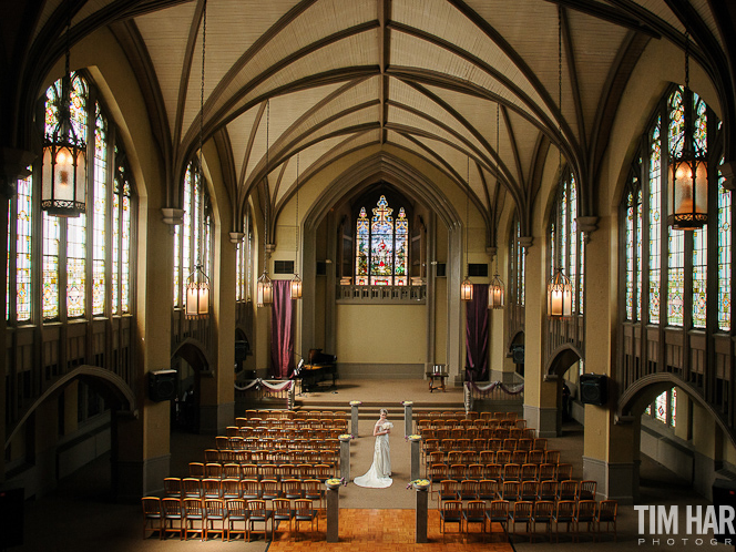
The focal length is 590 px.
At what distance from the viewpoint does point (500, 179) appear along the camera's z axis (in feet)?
62.5

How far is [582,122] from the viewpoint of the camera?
42.6ft

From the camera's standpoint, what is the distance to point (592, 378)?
12.9 m

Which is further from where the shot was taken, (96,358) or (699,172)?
(96,358)

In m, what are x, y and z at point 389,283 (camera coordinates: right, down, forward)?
(1.09, 0.36, 29.43)

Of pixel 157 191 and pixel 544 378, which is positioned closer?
pixel 157 191

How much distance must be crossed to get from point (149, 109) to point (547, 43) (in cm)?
859

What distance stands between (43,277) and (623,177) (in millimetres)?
11413

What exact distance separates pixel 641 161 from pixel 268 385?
14.8 metres

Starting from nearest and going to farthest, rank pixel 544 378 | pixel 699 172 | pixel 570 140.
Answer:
pixel 699 172
pixel 570 140
pixel 544 378

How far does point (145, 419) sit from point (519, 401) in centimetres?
1358

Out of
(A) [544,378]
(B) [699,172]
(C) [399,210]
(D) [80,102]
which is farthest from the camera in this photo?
(C) [399,210]

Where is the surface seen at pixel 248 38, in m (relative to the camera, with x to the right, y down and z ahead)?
(-2.47, -4.94, 12.27)

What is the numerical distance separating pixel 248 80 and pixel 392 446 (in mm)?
11125

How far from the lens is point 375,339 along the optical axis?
1136 inches

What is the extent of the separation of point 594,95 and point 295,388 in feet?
51.0

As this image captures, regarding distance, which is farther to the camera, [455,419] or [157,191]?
[455,419]

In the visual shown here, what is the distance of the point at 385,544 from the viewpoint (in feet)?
34.9

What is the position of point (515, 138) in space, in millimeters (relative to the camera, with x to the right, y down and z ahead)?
(4407, -4106, 17342)

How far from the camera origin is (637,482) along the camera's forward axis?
1282 cm

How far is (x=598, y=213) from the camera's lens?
43.7ft

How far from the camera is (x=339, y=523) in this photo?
11.7 meters

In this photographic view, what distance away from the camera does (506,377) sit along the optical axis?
24183 millimetres
